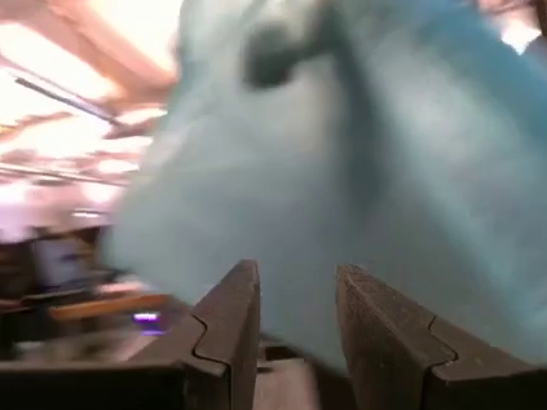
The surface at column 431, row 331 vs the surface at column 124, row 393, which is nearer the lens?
The surface at column 124, row 393
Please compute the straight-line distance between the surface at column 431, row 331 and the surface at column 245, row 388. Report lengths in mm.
Approx. 34mm
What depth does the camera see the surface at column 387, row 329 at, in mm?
Approx. 72mm
